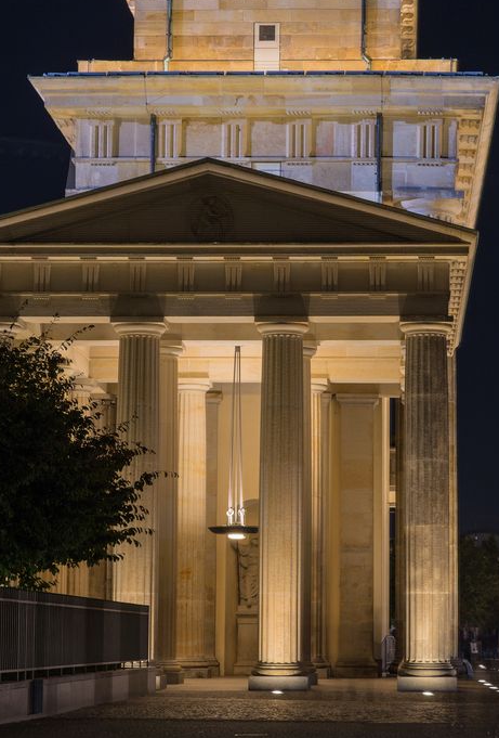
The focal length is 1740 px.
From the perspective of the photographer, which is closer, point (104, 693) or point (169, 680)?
point (104, 693)

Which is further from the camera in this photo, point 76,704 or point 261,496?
point 261,496

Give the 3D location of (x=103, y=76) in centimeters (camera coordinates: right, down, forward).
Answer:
(-496, -991, 5882)

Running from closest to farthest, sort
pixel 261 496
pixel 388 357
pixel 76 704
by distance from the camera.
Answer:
pixel 76 704, pixel 261 496, pixel 388 357

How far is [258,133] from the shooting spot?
5905 cm

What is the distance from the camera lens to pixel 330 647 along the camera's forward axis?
6117 centimetres

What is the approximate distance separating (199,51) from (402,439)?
616 inches

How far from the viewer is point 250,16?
2407 inches

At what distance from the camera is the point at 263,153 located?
58878mm

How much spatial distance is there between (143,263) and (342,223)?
563 centimetres

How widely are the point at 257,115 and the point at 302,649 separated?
19750mm

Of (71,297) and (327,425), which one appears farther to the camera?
(327,425)

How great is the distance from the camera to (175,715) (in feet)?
109

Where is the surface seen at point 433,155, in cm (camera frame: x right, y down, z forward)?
(619, -717, 5840)

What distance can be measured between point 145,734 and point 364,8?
3867 cm

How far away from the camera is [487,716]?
3344cm

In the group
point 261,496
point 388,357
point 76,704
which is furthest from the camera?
point 388,357

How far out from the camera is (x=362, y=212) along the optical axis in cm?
4733

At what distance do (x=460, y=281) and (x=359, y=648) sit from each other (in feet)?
50.8

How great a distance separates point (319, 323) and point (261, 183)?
4.31 m

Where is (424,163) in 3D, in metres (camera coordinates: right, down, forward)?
(5.88, -6.90, 58.25)

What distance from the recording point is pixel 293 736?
27.3 meters

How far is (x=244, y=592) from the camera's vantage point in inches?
2429
